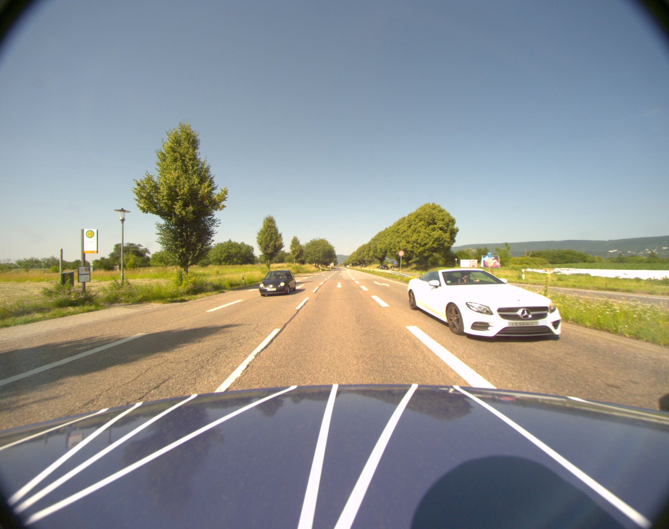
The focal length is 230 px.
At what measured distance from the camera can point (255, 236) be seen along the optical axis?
119 feet

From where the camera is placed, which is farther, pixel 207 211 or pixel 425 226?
pixel 425 226

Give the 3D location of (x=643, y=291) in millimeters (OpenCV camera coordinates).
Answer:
(18115, 1416, 13821)

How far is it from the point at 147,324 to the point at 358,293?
9708mm

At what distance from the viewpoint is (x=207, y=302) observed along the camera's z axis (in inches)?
488

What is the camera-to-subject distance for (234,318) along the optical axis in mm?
7990

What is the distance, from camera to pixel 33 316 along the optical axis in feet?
27.1

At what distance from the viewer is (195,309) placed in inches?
408

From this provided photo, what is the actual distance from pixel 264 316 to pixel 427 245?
4926cm

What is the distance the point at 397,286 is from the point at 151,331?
1391cm

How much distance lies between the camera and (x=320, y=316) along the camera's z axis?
7.87 meters

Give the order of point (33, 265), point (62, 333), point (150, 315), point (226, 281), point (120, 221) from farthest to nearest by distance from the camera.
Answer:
1. point (33, 265)
2. point (226, 281)
3. point (120, 221)
4. point (150, 315)
5. point (62, 333)

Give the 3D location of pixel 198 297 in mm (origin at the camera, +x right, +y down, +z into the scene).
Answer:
(-8313, 1841, 14169)

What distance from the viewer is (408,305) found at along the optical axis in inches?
321

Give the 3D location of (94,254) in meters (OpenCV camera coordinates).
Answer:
(-10.07, -0.51, 9.80)

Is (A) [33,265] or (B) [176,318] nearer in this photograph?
(B) [176,318]

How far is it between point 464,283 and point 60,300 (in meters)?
14.5

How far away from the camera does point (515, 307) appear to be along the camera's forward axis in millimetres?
4403

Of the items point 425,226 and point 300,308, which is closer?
point 300,308

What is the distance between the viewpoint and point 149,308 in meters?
10.9

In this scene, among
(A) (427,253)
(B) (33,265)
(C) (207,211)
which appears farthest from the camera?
(B) (33,265)

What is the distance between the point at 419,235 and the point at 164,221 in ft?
167

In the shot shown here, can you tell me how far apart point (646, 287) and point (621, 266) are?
45.5 meters
